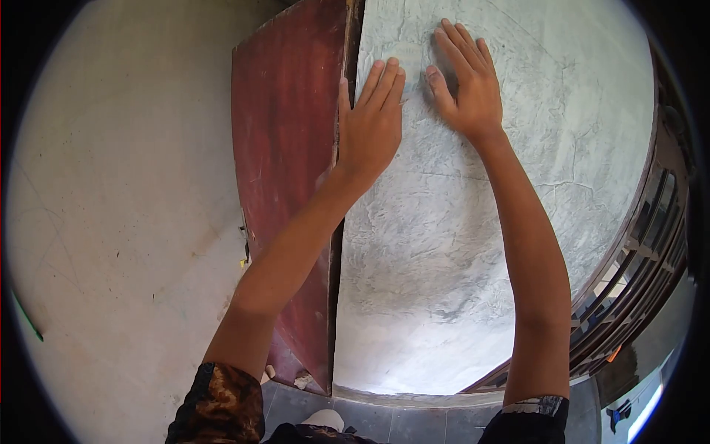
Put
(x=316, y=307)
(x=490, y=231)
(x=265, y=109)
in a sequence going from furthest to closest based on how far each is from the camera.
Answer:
1. (x=316, y=307)
2. (x=265, y=109)
3. (x=490, y=231)

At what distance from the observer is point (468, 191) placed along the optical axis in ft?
1.052

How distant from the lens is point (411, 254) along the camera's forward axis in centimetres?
40.9

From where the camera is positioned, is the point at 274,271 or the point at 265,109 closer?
the point at 274,271

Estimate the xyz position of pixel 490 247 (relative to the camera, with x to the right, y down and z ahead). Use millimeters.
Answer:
(254, 38, 368)

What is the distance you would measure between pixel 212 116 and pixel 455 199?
4.396 ft

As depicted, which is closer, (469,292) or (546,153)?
(546,153)

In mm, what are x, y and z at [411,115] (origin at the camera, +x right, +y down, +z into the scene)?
(78, -154, 278)

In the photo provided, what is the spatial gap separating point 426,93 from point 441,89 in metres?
0.052

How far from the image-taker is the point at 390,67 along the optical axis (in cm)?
23.7

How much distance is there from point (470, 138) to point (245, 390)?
0.393 m

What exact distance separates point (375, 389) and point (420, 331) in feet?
2.118

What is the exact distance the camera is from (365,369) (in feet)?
2.510

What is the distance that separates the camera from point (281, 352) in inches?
56.58

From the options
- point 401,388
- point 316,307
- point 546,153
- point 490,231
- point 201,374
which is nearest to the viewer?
point 201,374

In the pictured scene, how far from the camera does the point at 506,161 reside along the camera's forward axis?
21.8 centimetres

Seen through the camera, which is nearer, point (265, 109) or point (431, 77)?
point (431, 77)

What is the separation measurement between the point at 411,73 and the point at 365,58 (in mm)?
64

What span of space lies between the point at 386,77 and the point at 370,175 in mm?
134

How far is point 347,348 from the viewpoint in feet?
2.240

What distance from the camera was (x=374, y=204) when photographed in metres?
0.372

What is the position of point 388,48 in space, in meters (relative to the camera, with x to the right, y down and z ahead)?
(0.044, -0.235, 0.226)

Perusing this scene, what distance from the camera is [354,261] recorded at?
1.473 feet
